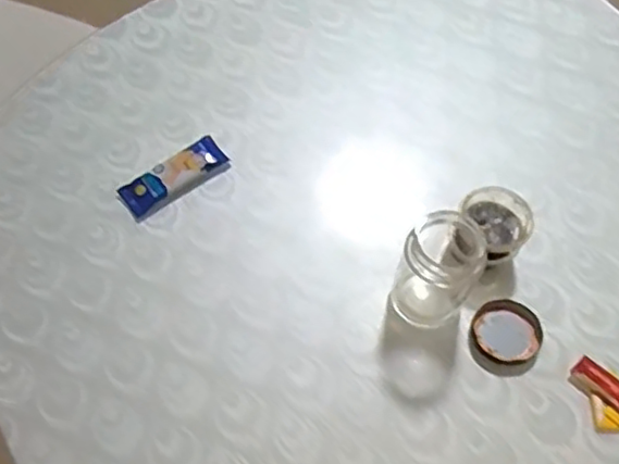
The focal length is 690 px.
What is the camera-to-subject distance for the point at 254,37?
88.2 cm

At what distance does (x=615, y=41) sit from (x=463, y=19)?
7.16 inches

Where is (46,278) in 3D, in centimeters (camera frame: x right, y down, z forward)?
(-27.2, 4.8, 69.1)

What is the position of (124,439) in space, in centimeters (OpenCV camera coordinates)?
(-17.4, 19.5, 62.3)

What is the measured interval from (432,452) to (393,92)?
42.9cm

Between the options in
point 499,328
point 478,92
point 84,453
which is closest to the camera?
point 84,453

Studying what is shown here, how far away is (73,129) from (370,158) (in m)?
0.34

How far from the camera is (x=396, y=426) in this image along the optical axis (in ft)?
2.02

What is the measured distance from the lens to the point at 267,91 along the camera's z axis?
83.2cm

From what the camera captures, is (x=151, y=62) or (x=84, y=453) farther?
(x=151, y=62)

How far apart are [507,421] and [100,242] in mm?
438

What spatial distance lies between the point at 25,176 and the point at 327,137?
1.132 feet

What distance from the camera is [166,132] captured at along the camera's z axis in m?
0.79

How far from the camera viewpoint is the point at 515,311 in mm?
678

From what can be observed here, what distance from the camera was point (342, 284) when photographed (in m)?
0.70

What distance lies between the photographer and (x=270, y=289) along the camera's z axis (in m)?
0.69

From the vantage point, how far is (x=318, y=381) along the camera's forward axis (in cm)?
62.6

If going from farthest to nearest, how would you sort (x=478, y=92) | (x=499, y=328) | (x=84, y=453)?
(x=478, y=92) → (x=499, y=328) → (x=84, y=453)

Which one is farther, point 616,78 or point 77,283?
point 616,78

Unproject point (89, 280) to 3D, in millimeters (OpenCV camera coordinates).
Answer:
(-222, 49, 679)

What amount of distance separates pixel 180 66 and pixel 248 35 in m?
0.10

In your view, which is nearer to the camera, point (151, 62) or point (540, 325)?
point (540, 325)

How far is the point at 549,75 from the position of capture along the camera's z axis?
2.792ft
